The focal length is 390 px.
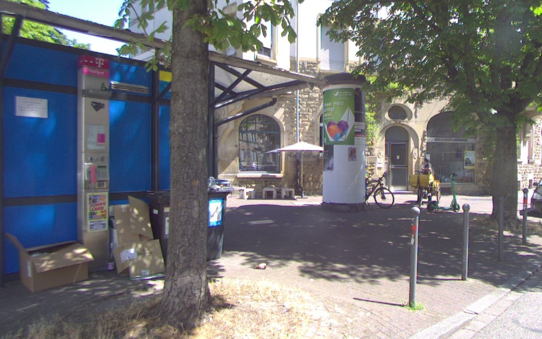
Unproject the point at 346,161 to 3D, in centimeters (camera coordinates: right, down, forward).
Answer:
(229, -22, 1173)

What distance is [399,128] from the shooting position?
1795 centimetres

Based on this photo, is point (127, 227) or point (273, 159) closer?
point (127, 227)

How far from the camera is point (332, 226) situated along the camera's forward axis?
8537 millimetres

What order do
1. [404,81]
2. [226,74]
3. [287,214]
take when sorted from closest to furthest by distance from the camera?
[226,74], [404,81], [287,214]

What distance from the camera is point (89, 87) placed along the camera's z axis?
4895 mm

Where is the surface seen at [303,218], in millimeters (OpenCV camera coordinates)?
(855, 1198, 10064)

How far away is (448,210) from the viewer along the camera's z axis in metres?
11.6

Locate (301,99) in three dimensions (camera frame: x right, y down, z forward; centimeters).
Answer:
(135, -293, 1701)

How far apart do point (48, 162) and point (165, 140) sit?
149 cm

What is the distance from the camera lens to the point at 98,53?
5184 millimetres

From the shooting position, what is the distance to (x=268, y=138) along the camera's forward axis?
69.6ft

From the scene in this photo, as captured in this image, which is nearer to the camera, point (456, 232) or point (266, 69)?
point (266, 69)

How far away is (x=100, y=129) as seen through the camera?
502 cm

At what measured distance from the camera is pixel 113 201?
5396 millimetres

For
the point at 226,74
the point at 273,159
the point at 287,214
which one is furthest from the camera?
the point at 273,159

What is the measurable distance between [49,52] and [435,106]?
16.7 m

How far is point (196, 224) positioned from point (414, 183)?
31.3 feet

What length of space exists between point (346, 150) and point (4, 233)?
891cm

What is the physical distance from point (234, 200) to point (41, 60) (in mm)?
9705

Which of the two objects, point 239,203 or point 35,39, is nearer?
point 35,39

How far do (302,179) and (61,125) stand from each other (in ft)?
41.7

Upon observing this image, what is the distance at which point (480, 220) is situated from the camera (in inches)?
357
